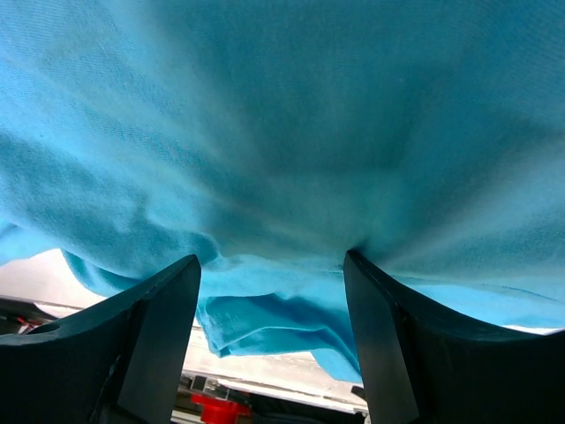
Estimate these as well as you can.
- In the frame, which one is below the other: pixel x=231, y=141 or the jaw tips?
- The jaw tips.
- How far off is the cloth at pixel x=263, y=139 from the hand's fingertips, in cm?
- 6.5 centimeters.
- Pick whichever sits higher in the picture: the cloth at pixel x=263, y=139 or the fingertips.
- The cloth at pixel x=263, y=139.
